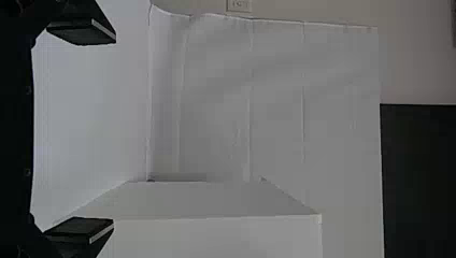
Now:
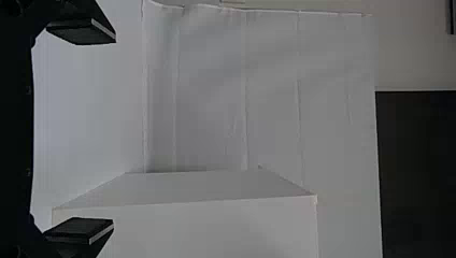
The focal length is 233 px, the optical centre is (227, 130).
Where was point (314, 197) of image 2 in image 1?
[318, 216]
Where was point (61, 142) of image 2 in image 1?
[66, 153]
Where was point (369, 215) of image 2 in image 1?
[371, 229]
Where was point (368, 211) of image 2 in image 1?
[370, 225]
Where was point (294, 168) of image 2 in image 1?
[296, 179]
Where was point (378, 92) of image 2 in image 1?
[382, 105]
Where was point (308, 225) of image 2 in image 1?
[311, 245]
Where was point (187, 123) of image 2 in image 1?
[190, 130]
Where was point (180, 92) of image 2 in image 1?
[184, 100]
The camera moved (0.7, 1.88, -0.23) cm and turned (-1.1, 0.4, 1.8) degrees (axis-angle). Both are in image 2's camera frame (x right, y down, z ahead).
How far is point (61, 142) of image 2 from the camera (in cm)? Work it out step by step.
Same point in image 1: (66, 153)
Lens distortion: small
With the camera's turn undone = (66, 153) rotated by (1.1, -0.4, -1.8) degrees = (65, 154)
Disparity in y = 154 - 142 = 12 px
Pixels from centre = 154 - 130 = 24 px
Depth = (focal length * move down - pixels from centre * move ahead) / disparity = (233 * 1.88 - 24 * (-0.23)) / 12 = (438.04 - (-5.52)) / 12 = 443.56 / 12 = 37.0 cm
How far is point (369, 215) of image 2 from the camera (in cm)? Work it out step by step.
Same point in image 1: (371, 229)
Lens distortion: small
With the camera's turn undone = (371, 229) rotated by (1.1, -0.4, -1.8) degrees = (371, 219)
Disparity in y = 219 - 215 = 4 px, too small to triangulate
Depth: about 100.4 cm
